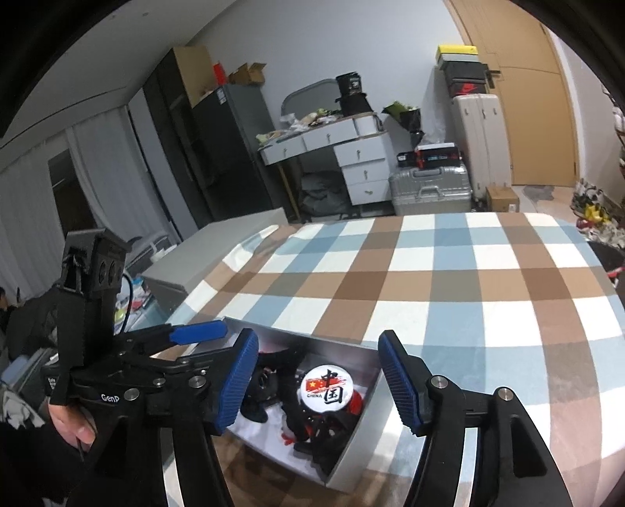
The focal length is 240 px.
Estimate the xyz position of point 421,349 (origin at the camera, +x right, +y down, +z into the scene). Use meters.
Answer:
(0.099, 0.076, 0.209)

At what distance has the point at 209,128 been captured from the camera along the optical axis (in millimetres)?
1736

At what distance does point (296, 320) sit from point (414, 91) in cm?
197.0

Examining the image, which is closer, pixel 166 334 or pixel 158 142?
pixel 166 334

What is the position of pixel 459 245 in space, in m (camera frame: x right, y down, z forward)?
(0.217, -0.039, 0.325)

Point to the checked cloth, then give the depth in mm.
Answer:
(449, 281), 272 mm

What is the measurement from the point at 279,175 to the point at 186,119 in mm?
1280

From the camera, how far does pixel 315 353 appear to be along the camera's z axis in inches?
7.66

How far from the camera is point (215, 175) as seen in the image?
204.9cm

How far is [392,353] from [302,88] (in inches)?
88.38

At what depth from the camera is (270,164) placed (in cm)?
181.8

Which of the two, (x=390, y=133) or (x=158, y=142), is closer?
(x=390, y=133)

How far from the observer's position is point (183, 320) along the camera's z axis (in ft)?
1.286

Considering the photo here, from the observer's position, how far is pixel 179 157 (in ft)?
7.159

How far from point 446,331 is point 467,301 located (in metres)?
0.051

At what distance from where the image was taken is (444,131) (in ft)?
4.078

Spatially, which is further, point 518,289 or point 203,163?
point 203,163

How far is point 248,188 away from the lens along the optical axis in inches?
78.55
